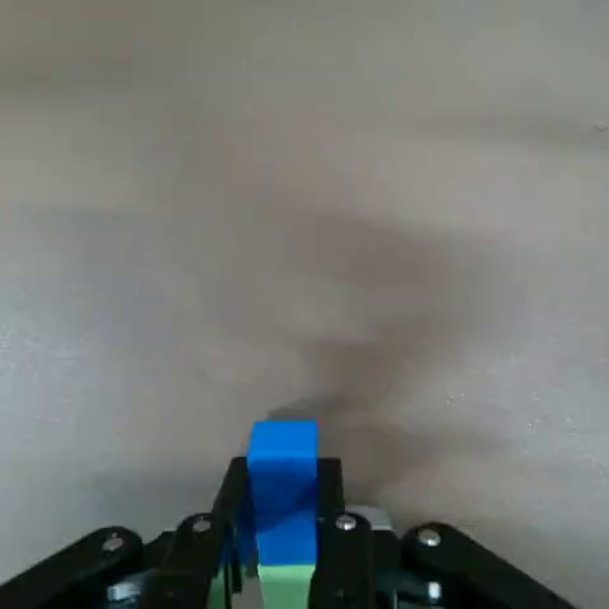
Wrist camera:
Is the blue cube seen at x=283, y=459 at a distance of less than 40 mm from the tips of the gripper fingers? Yes.
